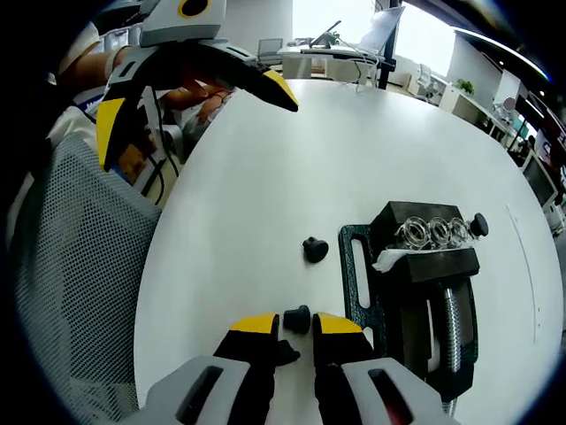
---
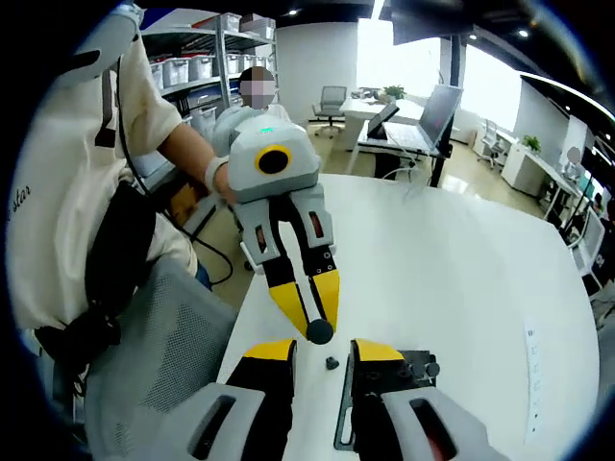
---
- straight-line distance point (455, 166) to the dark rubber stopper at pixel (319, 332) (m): 3.715
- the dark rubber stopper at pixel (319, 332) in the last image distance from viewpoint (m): 0.133
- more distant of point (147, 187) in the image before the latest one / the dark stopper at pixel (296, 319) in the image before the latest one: point (147, 187) in the image before the latest one
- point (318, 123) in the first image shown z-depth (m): 0.258
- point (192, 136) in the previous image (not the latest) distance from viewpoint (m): 0.707
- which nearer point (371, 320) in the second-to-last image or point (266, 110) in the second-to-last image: point (371, 320) in the second-to-last image
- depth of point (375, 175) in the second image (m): 2.026
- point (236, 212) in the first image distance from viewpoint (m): 0.168
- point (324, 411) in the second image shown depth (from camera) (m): 0.206
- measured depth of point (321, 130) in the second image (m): 3.398
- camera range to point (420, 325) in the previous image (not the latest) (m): 0.088
